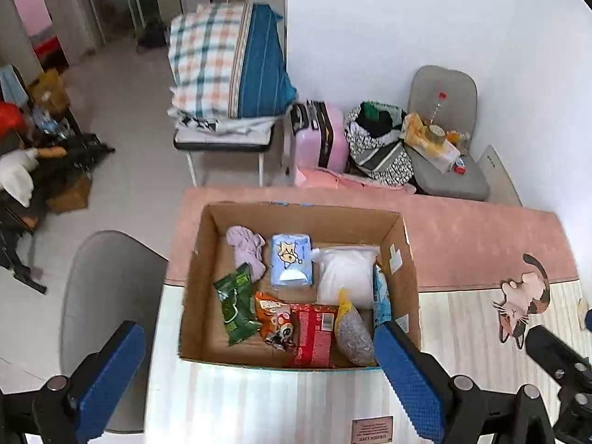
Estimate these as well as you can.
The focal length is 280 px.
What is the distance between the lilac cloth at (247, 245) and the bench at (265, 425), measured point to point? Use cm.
30.7 cm

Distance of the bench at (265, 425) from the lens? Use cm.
38.4 cm

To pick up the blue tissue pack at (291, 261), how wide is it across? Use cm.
7.4 cm

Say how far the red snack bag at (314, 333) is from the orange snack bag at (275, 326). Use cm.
6.0 cm

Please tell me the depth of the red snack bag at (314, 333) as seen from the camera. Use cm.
41.4 cm

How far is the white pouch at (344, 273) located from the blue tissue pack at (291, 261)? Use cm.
9.5 cm

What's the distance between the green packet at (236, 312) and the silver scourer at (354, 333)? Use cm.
18.1 cm

